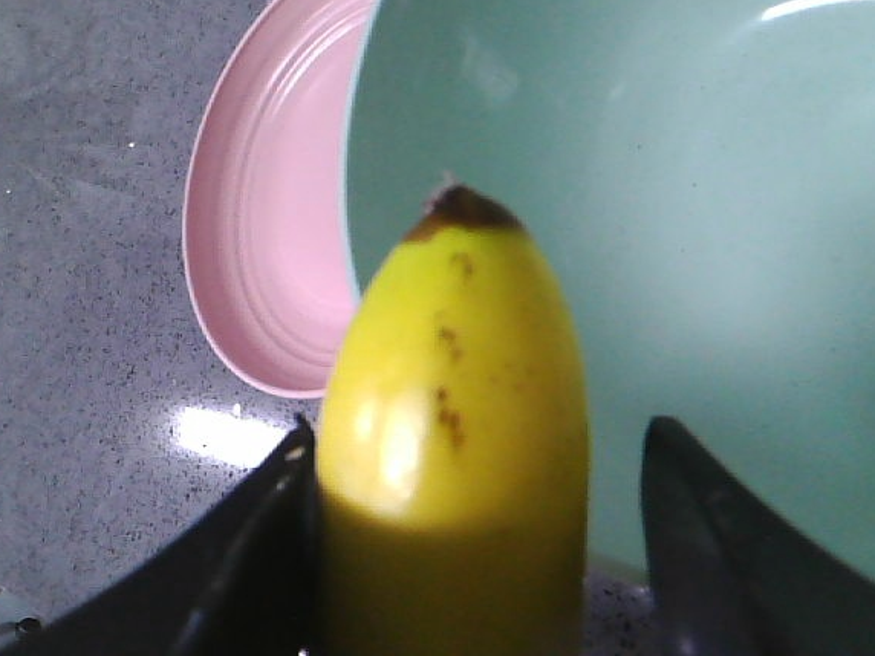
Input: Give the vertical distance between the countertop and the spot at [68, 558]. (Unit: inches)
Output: About 0.0 inches
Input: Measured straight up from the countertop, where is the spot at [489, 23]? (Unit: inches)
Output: About 2.6 inches
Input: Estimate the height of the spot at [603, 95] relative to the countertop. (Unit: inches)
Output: About 1.1 inches
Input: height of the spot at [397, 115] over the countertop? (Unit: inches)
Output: About 3.3 inches
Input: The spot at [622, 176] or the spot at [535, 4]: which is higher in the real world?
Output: The spot at [535, 4]
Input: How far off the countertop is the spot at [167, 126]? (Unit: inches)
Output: About 0.0 inches
